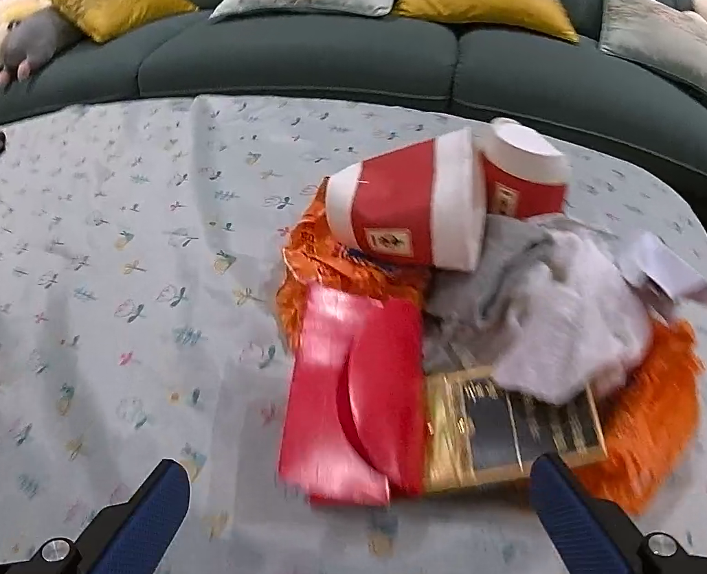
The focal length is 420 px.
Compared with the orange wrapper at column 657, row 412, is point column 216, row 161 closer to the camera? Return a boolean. False
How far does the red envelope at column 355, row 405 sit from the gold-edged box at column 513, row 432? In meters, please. 0.074m
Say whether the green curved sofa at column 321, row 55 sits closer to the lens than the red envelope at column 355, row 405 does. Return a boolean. False
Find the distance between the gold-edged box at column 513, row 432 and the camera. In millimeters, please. 170mm
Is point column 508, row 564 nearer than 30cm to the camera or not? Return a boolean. True
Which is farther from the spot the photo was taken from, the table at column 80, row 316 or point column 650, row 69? Point column 650, row 69
